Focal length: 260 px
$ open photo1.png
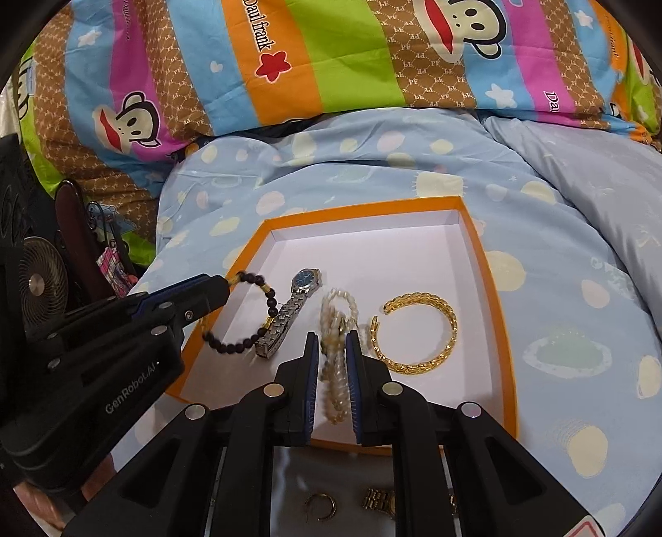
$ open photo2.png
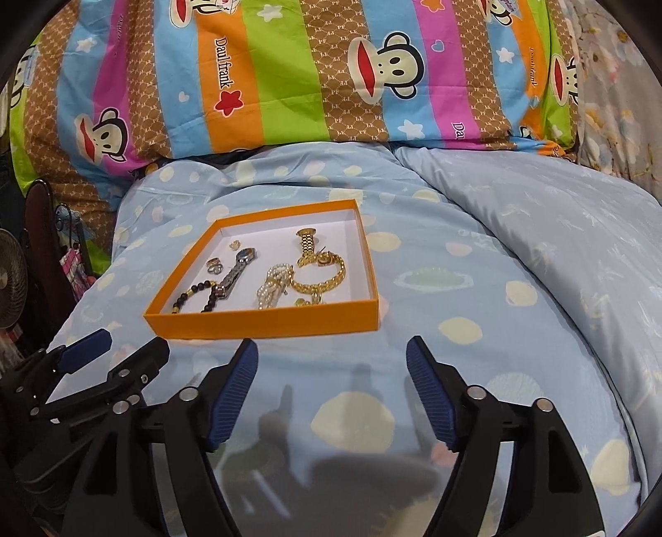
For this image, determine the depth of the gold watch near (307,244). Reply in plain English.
The photo places the gold watch near (307,244) at a depth of 29.2 centimeters.

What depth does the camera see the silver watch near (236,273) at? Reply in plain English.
The silver watch near (236,273) appears at a camera distance of 26.8 centimeters.

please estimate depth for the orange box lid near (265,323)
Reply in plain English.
The photo places the orange box lid near (265,323) at a depth of 18.4 centimeters.

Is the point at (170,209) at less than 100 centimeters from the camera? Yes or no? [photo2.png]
Yes.

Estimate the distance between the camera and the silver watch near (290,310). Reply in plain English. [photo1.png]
Measured from the camera, the silver watch near (290,310) is 19.6 centimeters away.

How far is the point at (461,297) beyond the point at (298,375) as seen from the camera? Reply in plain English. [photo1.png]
Depth-wise, the point at (461,297) exceeds the point at (298,375) by 7.6 centimeters.

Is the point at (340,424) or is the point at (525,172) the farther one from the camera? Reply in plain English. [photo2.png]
Of the point at (340,424) and the point at (525,172), the camera is farther from the point at (525,172).

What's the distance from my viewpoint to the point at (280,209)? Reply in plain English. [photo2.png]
The z-distance from the camera to the point at (280,209) is 34.1 centimeters.

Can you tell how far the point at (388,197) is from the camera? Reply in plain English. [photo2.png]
The distance from the camera to the point at (388,197) is 36.8 centimeters.

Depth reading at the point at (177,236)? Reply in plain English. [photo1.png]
Relative to the camera, the point at (177,236) sits at a depth of 43.2 centimeters.

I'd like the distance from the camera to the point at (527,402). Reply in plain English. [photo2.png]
In camera coordinates, the point at (527,402) has a depth of 11.5 centimeters.

